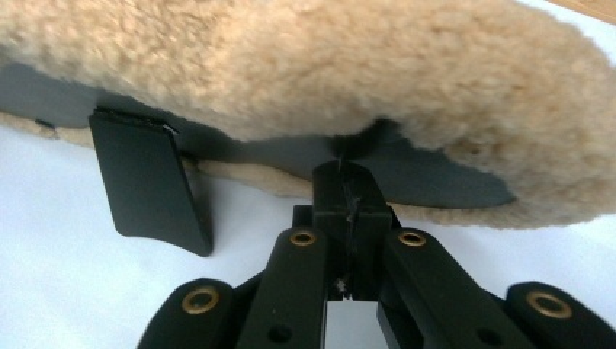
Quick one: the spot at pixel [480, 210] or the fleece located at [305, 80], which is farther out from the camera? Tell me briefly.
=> The more distant is the spot at pixel [480, 210].
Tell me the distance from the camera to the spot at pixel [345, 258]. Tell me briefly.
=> Depth: 3.2 in.
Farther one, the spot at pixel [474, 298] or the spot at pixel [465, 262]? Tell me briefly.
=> The spot at pixel [465, 262] is deeper.
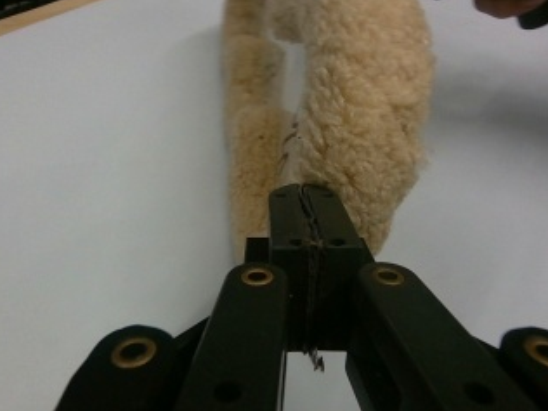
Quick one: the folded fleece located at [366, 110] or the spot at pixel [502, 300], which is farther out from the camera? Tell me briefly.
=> The more distant is the spot at pixel [502, 300].
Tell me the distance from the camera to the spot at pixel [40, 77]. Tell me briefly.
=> Depth: 11.9 in.
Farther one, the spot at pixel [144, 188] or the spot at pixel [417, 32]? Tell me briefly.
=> The spot at pixel [144, 188] is deeper.
